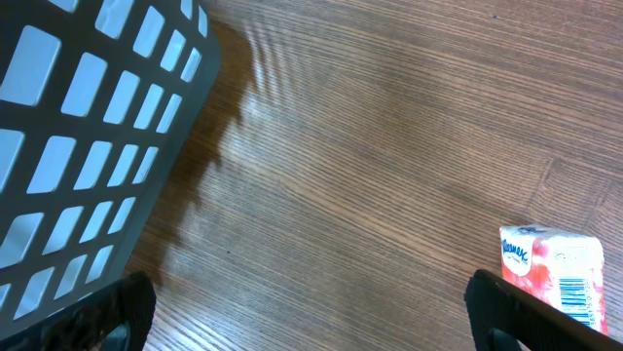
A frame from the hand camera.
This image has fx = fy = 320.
The lateral shift required before the jaws line up with the small red-and-pink packet is 12.5 cm to the right.
The small red-and-pink packet appears at a camera distance of 16.2 cm.
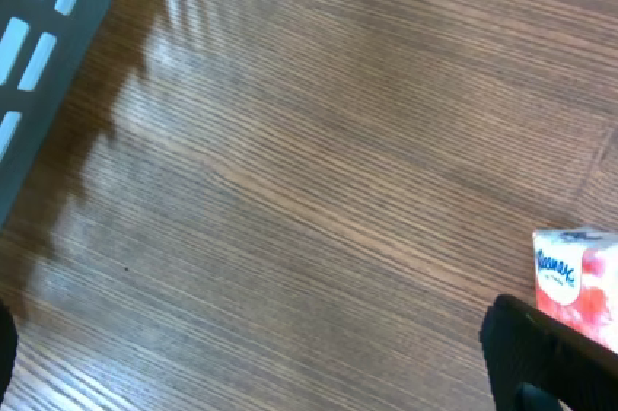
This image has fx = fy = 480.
The lateral shift required before the jaws line up with the pink carton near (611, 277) is 12.5 cm to the right.
The pink carton appears at a camera distance of 16.2 cm.
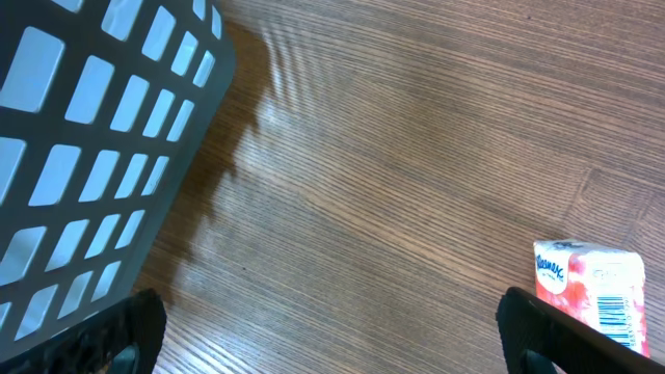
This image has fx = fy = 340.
The lateral shift required before the jaws line up with the small red-and-pink packet is 12.5 cm to the right.
The small red-and-pink packet appears at a camera distance of 16.2 cm.
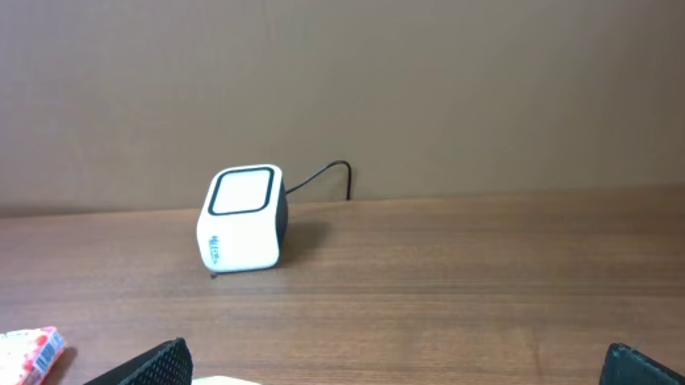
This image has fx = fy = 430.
The lateral shift required before the jaws line up with the small red-and-pink packet is 31.9 cm to the left.
The small red-and-pink packet appears at a camera distance of 35.6 cm.
